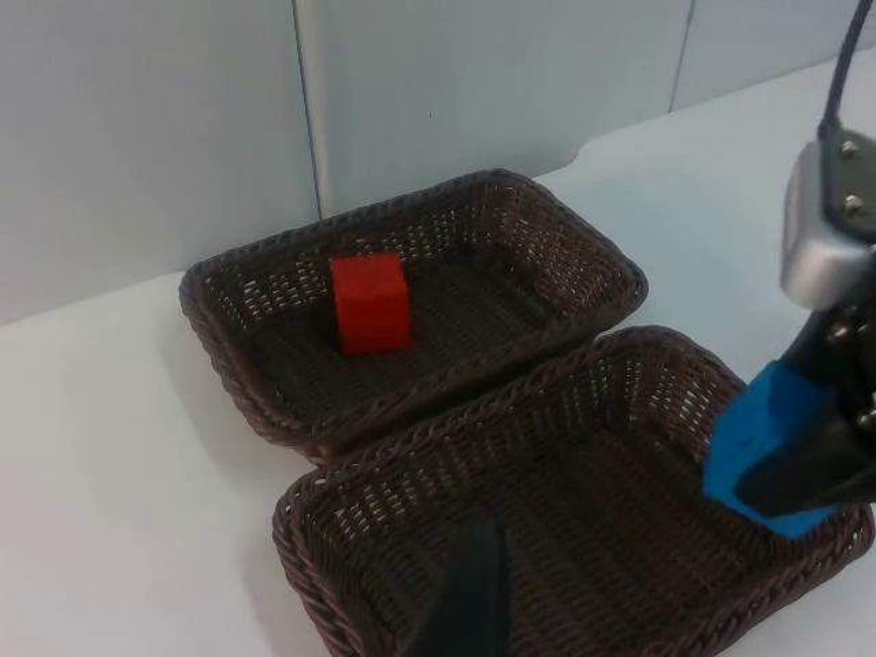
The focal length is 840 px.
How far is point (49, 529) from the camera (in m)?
0.518
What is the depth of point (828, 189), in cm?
28.8
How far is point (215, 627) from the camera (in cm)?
47.2
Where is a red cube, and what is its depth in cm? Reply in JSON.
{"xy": [370, 281], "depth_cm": 58.0}
